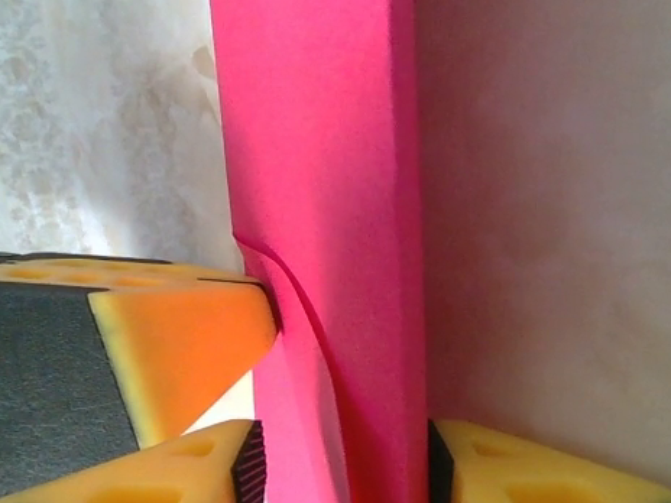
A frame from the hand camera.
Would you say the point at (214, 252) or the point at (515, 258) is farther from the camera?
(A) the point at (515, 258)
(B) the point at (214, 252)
(B) the point at (214, 252)
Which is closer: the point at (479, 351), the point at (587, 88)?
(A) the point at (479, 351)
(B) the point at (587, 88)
(B) the point at (587, 88)
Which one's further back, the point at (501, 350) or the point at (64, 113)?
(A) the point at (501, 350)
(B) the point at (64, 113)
(B) the point at (64, 113)
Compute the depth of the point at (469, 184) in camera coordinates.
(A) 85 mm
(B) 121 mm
(A) 85 mm
